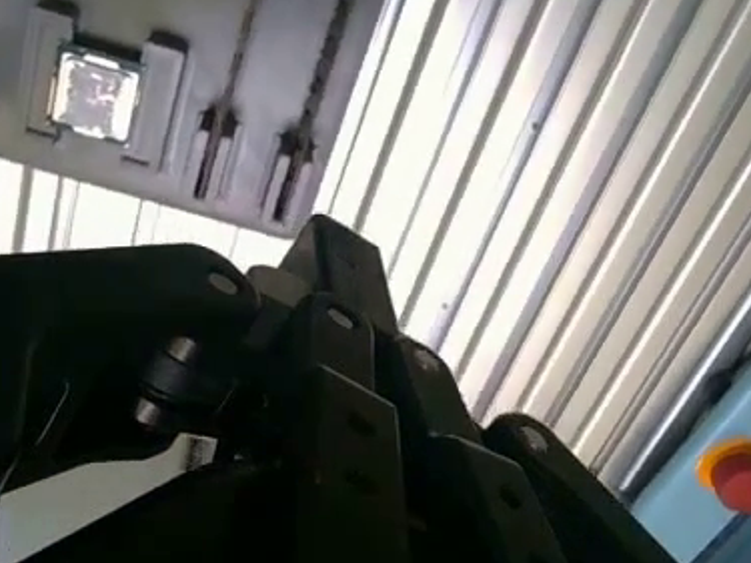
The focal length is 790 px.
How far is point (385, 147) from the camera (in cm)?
36.0
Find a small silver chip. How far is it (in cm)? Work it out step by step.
Location: (95, 85)
Edges: (53, 86), (136, 103)
Size in the image = sqrt((136 - 53)^2 + (103 - 86)^2) = 85 px
Real size ≈ 3.5 cm
Distance = focal length * real size / size in the image = 790 * 3.5 / 85 = 32.5 cm
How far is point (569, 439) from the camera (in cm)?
43.6
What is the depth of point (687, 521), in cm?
42.2
